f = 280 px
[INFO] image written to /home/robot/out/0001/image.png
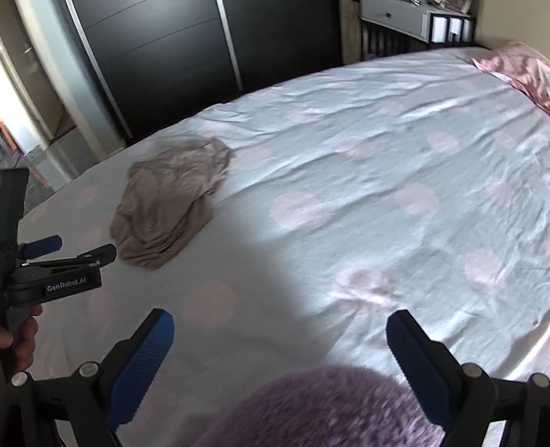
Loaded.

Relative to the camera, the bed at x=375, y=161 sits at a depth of 17.0 inches.
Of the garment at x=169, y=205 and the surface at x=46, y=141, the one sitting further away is the surface at x=46, y=141.
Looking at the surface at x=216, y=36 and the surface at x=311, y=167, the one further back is the surface at x=216, y=36.
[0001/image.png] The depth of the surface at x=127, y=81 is 46.9 inches.
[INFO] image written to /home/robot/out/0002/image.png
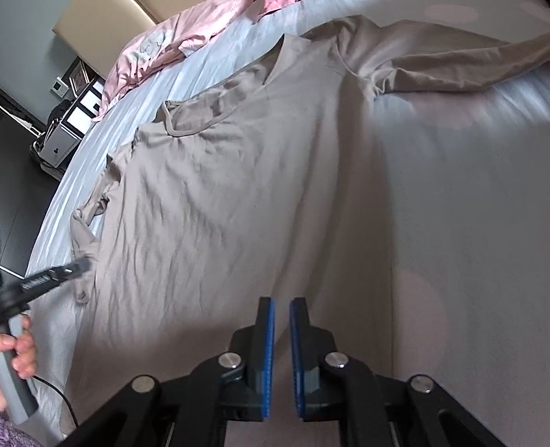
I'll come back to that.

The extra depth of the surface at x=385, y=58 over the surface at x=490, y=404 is 5.8 inches.
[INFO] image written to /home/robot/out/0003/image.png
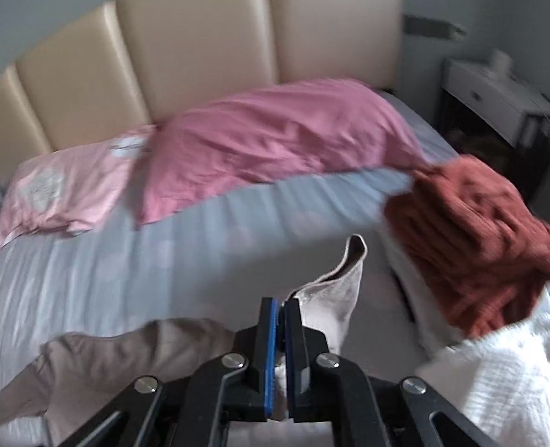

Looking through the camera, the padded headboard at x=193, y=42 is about 27.9 inches away.
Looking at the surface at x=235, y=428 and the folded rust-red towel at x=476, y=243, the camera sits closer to the folded rust-red towel at x=476, y=243.
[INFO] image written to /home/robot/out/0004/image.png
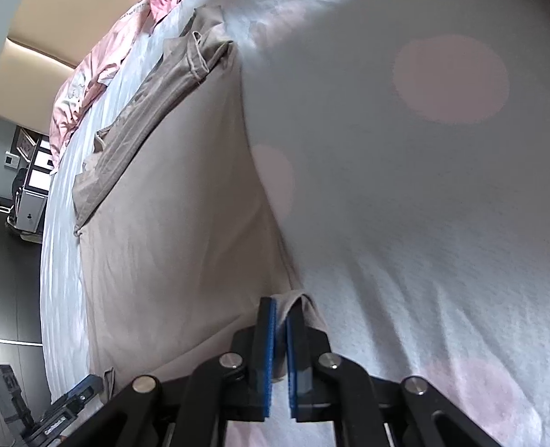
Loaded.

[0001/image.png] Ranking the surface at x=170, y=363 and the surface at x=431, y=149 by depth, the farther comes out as the surface at x=431, y=149.
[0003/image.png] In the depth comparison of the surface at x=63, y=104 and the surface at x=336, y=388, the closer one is the surface at x=336, y=388.
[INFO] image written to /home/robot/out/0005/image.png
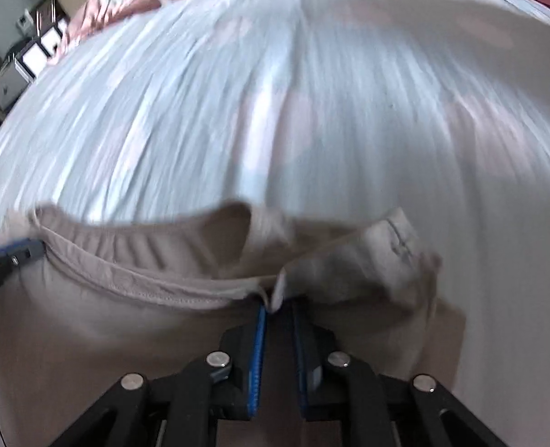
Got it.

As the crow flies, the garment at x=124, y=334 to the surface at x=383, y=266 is 5.5 inches.
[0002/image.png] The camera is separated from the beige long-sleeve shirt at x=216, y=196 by 9.9 inches.
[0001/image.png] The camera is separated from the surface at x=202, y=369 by 10.9 inches.
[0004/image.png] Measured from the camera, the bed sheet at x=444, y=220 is 4.5 inches away.
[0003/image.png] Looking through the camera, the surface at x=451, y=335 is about 11.5 inches away.
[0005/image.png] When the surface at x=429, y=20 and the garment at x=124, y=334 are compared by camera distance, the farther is the surface at x=429, y=20.
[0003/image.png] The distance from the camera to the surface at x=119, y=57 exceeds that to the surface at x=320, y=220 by 5.2 inches.
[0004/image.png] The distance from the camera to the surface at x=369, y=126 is 5.8 inches.
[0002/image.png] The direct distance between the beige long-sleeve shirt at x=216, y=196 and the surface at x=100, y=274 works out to 8.0 inches.
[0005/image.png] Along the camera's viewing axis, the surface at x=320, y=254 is 4.3 inches out.
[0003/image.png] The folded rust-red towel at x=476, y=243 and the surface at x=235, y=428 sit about 15.5 inches from each other.
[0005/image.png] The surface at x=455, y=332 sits 3.9 inches from the camera.
